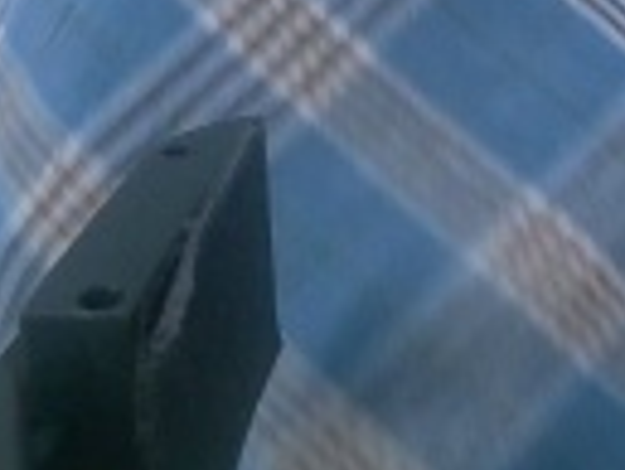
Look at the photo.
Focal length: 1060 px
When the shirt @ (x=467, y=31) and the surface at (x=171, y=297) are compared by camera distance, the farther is the shirt @ (x=467, y=31).
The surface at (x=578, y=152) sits 0.147 metres from the camera.
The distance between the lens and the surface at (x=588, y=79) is 0.147 metres.
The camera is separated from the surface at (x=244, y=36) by 0.148 metres.
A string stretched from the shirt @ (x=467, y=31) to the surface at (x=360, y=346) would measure 0.047 metres.
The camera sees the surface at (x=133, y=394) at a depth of 0.073 metres.
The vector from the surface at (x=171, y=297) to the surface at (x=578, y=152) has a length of 0.084 metres.
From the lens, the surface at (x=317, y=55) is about 0.146 metres away.
